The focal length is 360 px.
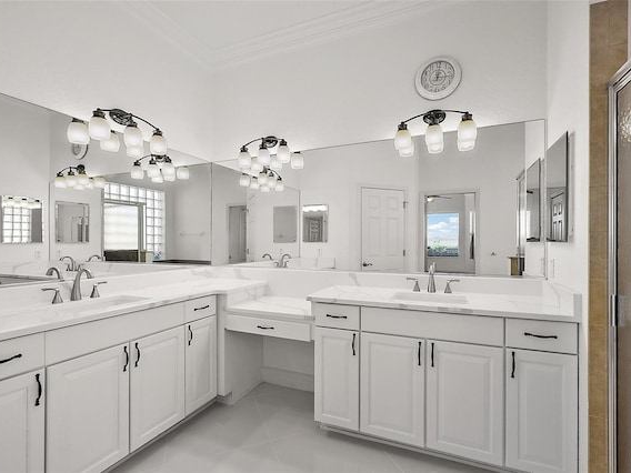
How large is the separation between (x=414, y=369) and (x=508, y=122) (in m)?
1.69

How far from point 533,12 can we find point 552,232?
4.62ft

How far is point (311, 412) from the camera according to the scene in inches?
104

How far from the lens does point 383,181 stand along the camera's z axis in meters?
2.69

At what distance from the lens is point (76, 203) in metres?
2.33

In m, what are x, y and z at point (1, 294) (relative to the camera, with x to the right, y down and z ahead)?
(-1.65, 0.31, 1.92)

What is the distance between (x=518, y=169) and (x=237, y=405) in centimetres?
261

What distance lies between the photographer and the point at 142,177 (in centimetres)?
276

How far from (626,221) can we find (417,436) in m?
1.50

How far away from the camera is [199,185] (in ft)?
10.6

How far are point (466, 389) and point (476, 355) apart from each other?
0.63ft

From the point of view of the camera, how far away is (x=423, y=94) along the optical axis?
253 cm

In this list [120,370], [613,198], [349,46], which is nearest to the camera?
[613,198]

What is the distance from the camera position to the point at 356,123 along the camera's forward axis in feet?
9.13

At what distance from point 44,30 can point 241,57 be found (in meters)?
1.45

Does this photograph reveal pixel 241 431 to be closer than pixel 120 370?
No

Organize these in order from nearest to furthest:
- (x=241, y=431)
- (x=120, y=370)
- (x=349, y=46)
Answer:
(x=120, y=370) < (x=241, y=431) < (x=349, y=46)

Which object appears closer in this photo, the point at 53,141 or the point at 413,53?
the point at 53,141

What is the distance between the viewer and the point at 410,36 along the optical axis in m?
2.58

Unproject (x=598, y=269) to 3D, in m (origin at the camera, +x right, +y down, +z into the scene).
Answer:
(1.27, 0.15, 1.58)

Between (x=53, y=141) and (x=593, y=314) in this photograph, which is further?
(x=53, y=141)

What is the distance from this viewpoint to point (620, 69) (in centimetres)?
147

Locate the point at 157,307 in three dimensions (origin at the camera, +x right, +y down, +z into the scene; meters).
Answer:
(-0.93, 0.42, 2.14)
